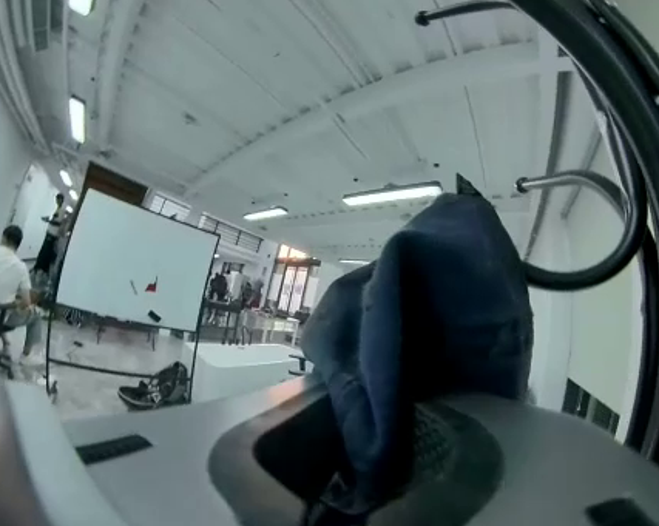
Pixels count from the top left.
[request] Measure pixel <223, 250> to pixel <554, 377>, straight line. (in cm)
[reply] It's about 647.1 cm.
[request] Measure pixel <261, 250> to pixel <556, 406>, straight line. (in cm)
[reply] It's about 619.0 cm.
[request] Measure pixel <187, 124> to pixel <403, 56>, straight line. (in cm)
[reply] It's about 250.9 cm.
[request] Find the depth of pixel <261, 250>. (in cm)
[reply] It's about 595.9 cm away.
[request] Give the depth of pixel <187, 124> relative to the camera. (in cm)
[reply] Around 237.9 cm.
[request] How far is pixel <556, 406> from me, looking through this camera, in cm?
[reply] Around 137.5 cm.
